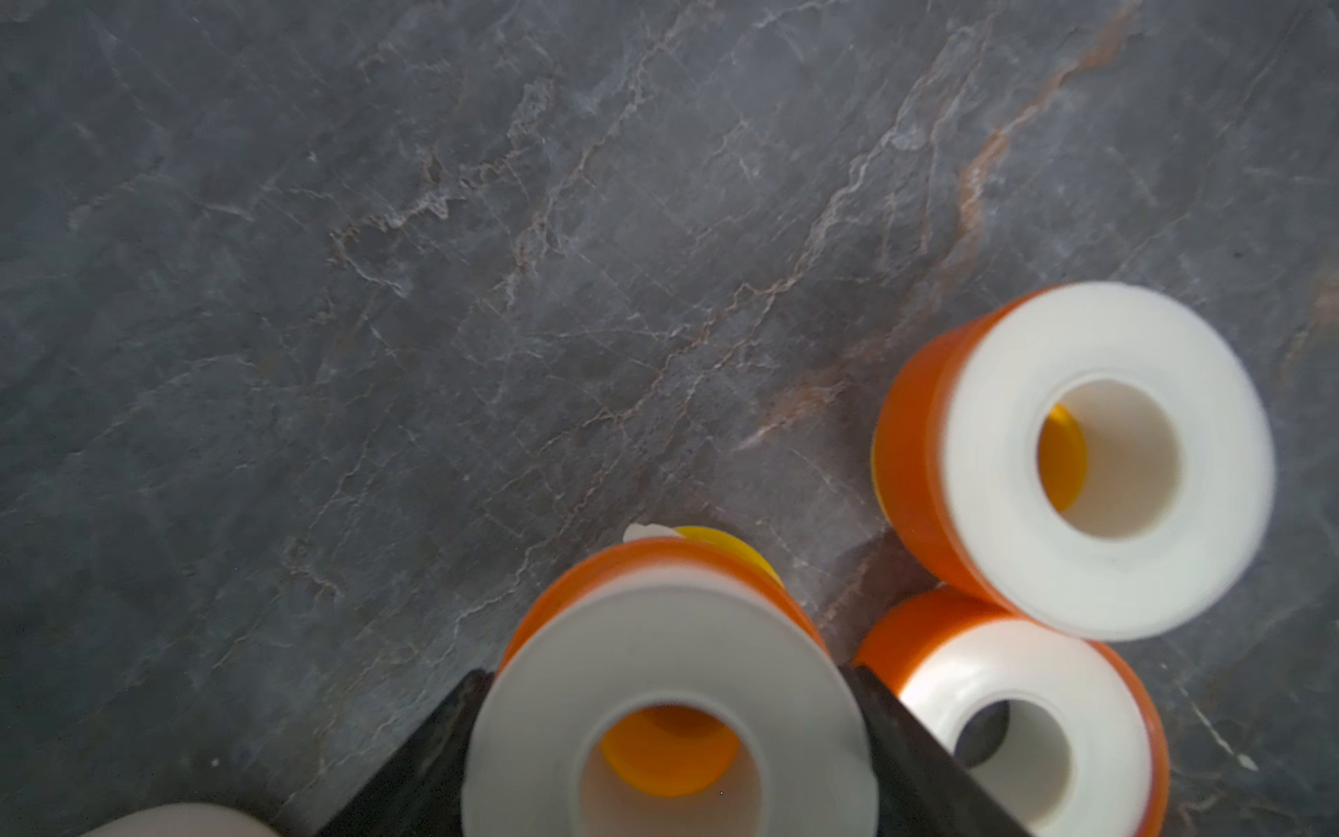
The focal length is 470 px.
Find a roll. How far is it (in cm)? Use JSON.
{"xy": [1071, 457], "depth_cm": 12.0}
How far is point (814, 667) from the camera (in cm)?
7.7
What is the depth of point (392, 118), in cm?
14.2
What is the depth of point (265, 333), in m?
0.141
